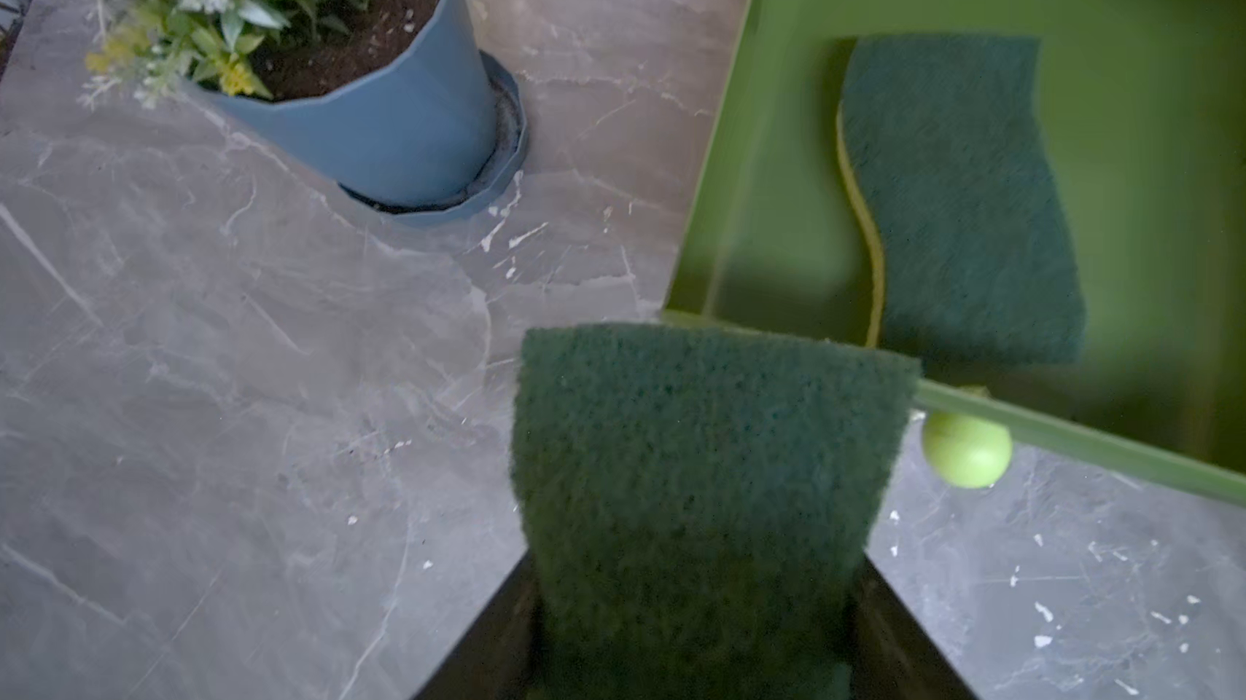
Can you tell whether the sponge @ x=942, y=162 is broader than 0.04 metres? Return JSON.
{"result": true}
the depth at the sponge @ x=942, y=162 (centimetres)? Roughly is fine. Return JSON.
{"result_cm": 17}
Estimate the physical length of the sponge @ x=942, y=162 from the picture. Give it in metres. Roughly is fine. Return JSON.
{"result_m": 0.11}
